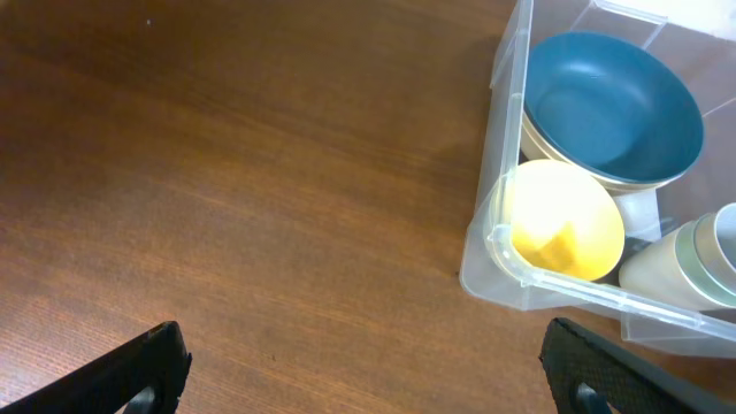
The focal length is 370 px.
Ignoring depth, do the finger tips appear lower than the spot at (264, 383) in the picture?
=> no
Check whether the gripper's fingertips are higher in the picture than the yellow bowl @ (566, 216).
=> no
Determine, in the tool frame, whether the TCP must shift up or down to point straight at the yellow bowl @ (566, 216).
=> down
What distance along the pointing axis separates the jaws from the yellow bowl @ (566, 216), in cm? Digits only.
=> 26.9
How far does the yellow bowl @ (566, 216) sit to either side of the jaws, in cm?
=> right by 20.2
